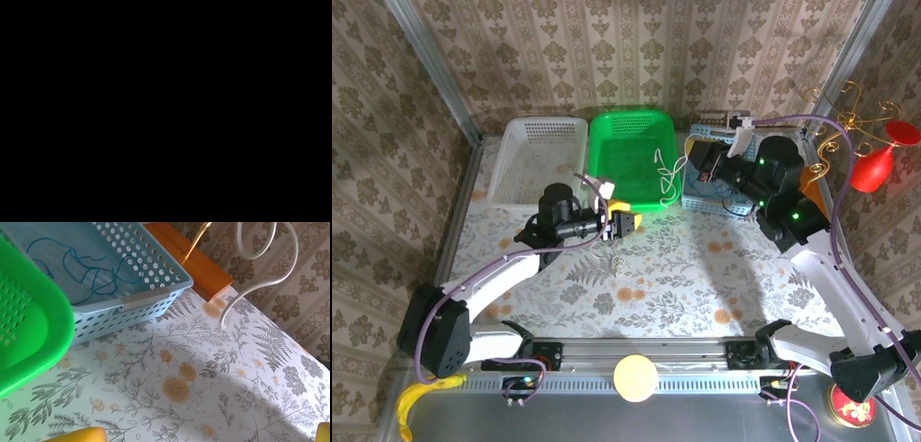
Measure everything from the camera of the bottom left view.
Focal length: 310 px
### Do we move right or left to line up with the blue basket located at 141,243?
left

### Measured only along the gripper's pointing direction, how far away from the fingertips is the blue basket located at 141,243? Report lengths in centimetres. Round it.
42 cm

